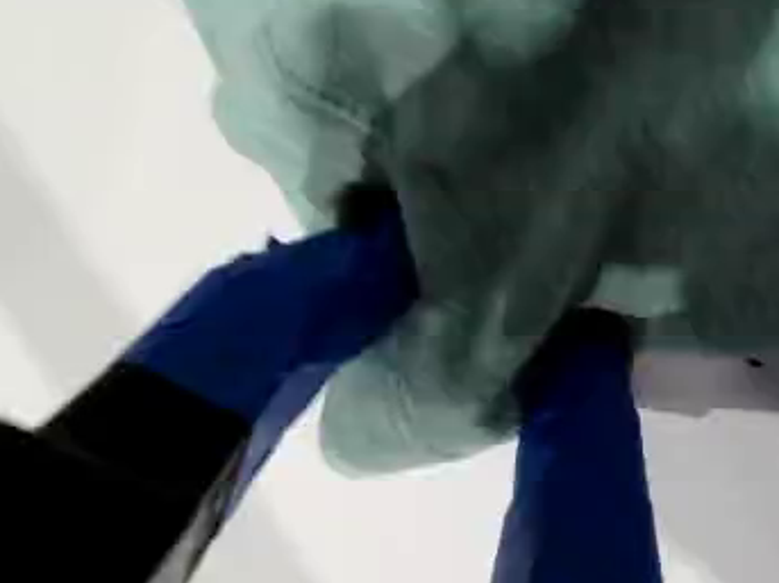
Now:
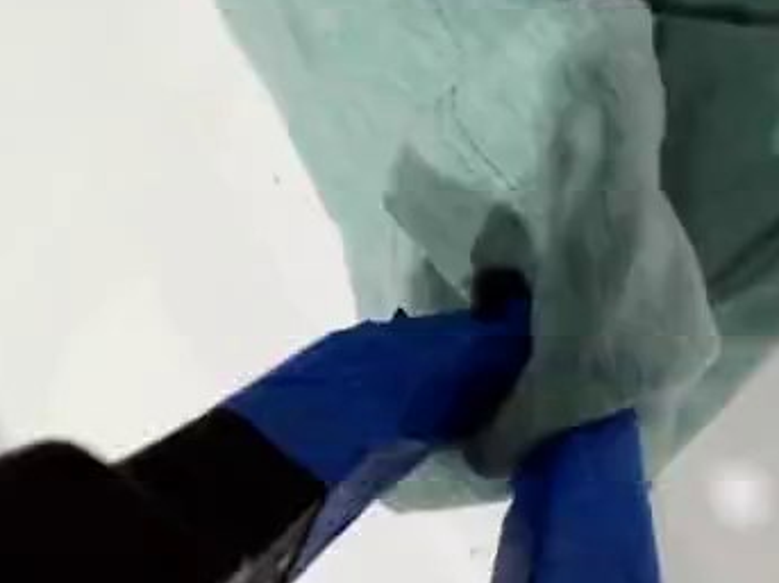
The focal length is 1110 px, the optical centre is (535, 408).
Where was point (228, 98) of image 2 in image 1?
out of view
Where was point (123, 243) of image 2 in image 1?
out of view
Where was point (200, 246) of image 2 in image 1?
out of view
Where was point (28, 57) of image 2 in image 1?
out of view
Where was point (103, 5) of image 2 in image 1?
out of view
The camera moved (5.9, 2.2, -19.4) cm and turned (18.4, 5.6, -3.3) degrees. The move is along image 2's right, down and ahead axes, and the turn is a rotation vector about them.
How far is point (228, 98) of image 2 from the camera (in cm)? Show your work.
Same point in image 1: out of view, so can't triangulate
Estimated depth ~ 28.9 cm
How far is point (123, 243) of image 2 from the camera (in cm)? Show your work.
Same point in image 1: out of view, so can't triangulate
Estimated depth ~ 31.7 cm
